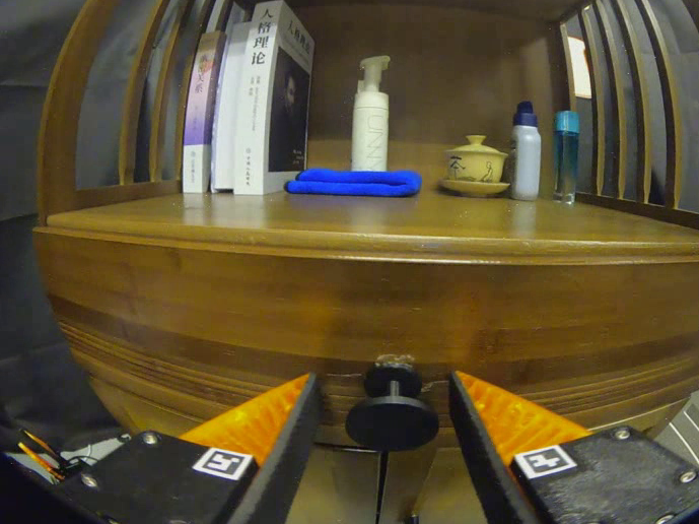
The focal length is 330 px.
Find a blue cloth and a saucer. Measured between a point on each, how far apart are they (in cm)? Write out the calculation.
Blue cloth: at (317, 181), depth ≈ 34.5 cm
Saucer: at (470, 188), depth ≈ 37.2 cm
Gap across the image ≈ 17.1 cm
Depth gap = 37.2 - 34.5 = 2.7 cm
Total distance = √(gap across the image² + depth gap²) = √(17.1² + 2.7²) = 17.3 cm
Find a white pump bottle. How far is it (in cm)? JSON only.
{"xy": [370, 100], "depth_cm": 36.1}
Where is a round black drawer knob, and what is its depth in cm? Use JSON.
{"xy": [394, 424], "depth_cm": 11.4}
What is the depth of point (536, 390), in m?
0.15
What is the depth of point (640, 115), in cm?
25.3
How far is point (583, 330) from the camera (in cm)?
14.4
